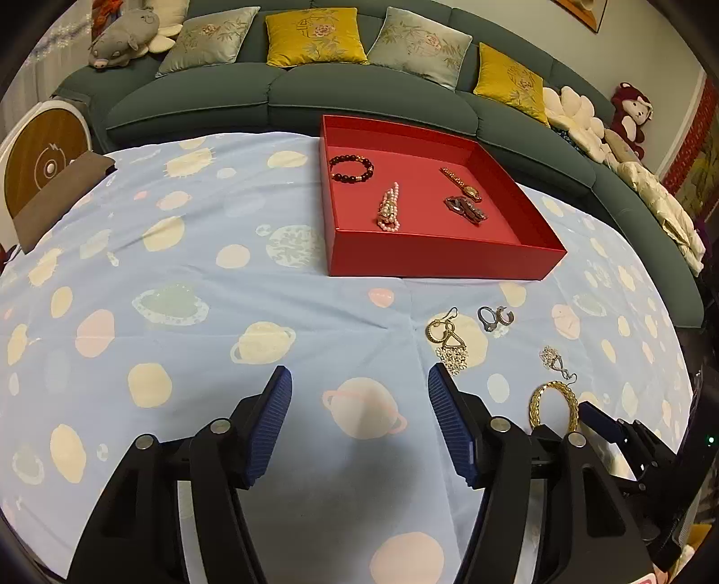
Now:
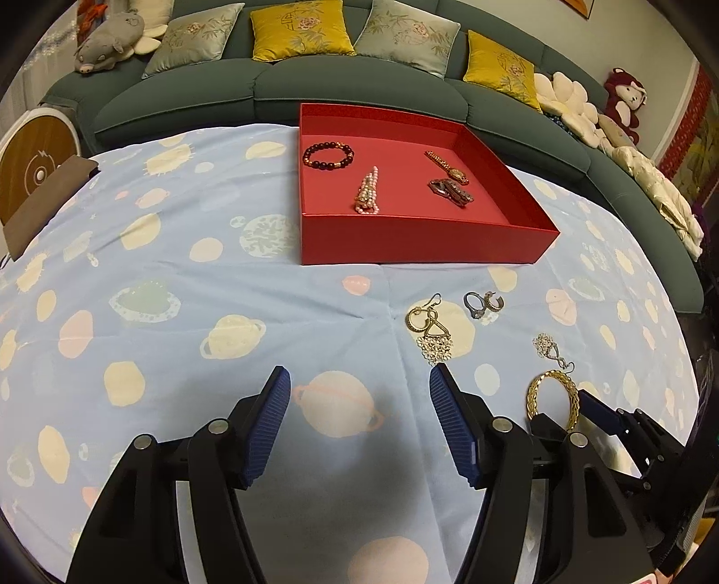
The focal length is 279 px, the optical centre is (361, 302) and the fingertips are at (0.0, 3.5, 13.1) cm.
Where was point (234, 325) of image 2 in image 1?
[264, 332]
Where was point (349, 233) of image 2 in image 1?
[374, 248]
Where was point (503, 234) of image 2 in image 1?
[514, 253]
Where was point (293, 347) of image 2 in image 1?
[322, 355]
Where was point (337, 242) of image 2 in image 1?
[365, 256]
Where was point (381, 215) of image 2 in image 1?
[404, 233]
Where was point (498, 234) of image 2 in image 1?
[509, 252]
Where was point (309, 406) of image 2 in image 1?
[338, 410]
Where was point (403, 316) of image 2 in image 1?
[423, 328]
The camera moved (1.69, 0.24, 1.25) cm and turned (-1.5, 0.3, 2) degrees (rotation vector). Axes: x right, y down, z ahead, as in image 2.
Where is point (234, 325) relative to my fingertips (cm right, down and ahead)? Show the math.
Same point in image 1: (264, 332)
Lens distortion: too large to triangulate
Estimated depth: about 17.1 cm
Right of the camera: about -8.4 cm
Down from the camera: about 1.6 cm
From the fingertips = (right, down, depth) - fingertips = (-8.4, 1.6, 17.1) - (0.0, 3.5, 13.1) = (-8.4, -1.9, 4.0) cm
Would the fingertips close on that exact spot? no
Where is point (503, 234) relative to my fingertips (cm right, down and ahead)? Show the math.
Same point in image 1: (514, 253)
Lens distortion: too large to triangulate
Estimated depth: about 20.9 cm
Right of the camera: about 12.0 cm
Down from the camera: about -5.7 cm
From the fingertips = (right, down, depth) - fingertips = (12.0, -5.7, 20.9) - (0.0, 3.5, 13.1) = (12.0, -9.2, 7.8) cm
Would the fingertips close on that exact spot? no
